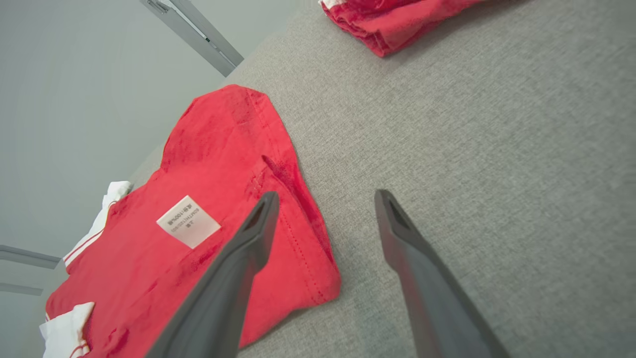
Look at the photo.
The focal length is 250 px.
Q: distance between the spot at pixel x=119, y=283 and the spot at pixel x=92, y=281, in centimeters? 7.8 centimeters
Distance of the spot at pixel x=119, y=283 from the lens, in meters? 0.239 meters
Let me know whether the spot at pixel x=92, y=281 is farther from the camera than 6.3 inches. yes
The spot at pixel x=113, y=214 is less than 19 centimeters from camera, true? no
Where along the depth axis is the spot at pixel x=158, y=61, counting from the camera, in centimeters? 59.5 centimeters
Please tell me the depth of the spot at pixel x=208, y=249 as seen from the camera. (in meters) 0.173 meters
